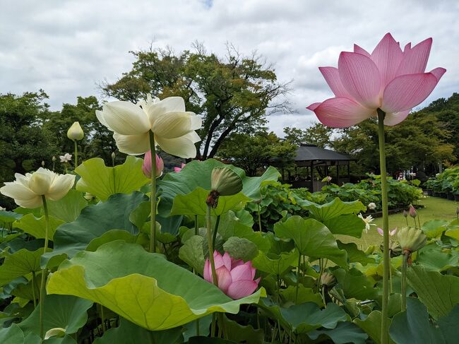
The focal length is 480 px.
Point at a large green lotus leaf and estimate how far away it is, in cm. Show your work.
Location: (142, 285)
Edge pixels: (57, 270), (256, 300)
Apparent size = sqrt((256 - 57)**2 + (300 - 270)**2) = 201 px
True size ~ 35.1 cm
Distance from the camera = focal length * true size / apparent size = 480 * 35.1 / 201 = 83.8 cm
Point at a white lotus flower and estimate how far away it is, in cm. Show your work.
Location: (154, 121)
Edge pixels: (97, 118), (196, 133)
Apparent size = sqrt((196 - 97)**2 + (133 - 118)**2) = 100 px
True size ~ 22.4 cm
Distance from the camera = focal length * true size / apparent size = 480 * 22.4 / 100 = 107.5 cm
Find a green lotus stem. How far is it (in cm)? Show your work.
Location: (44, 273)
Edge pixels: (41, 337), (44, 195)
Apparent size = sqrt((44 - 41)**2 + (337 - 195)**2) = 142 px
True size ~ 34.9 cm
Distance from the camera = focal length * true size / apparent size = 480 * 34.9 / 142 = 118.0 cm
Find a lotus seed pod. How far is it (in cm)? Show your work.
Location: (225, 181)
Edge pixels: (212, 173), (240, 190)
Apparent size = sqrt((240 - 212)**2 + (190 - 173)**2) = 33 px
True size ~ 6.5 cm
Distance from the camera = focal length * true size / apparent size = 480 * 6.5 / 33 = 94.5 cm
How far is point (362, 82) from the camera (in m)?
0.886
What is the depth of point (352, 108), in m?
0.927
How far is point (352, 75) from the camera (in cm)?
88.8
